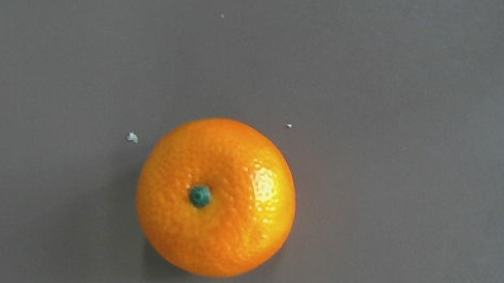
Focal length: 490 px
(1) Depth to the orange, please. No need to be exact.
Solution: It's roughly 200 mm from the lens.
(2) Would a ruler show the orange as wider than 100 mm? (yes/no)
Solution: no
